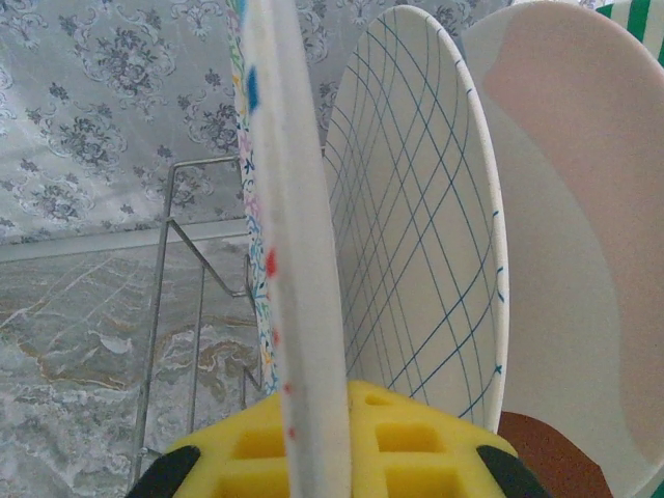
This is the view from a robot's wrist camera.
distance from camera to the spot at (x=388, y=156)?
Maybe 19.7 centimetres.

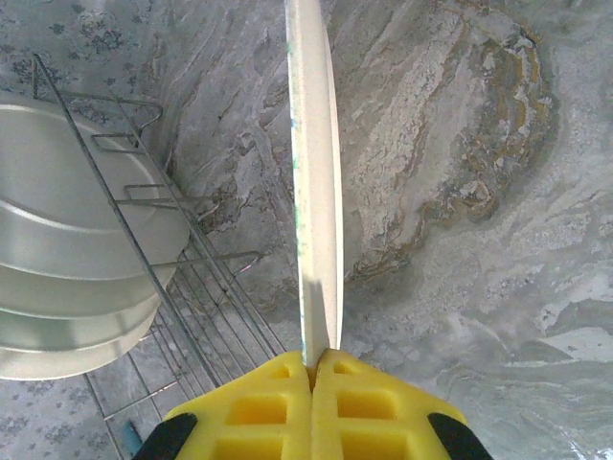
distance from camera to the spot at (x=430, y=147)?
Maybe 23.9 centimetres.

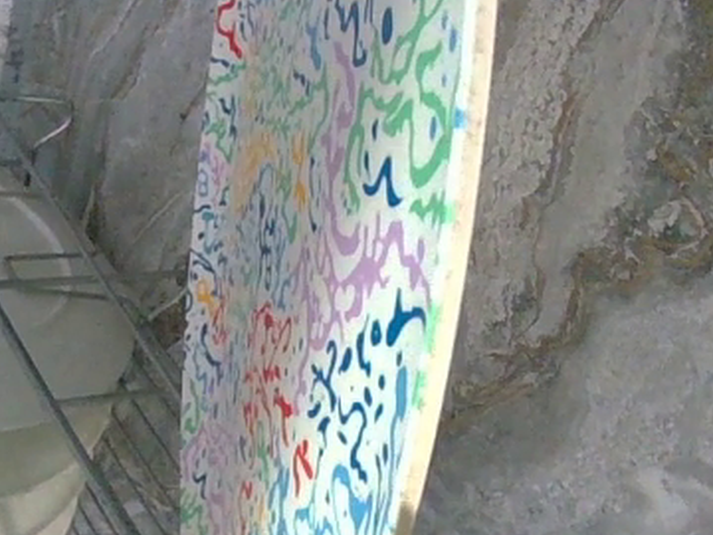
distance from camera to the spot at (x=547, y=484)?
Maybe 28.2 centimetres.

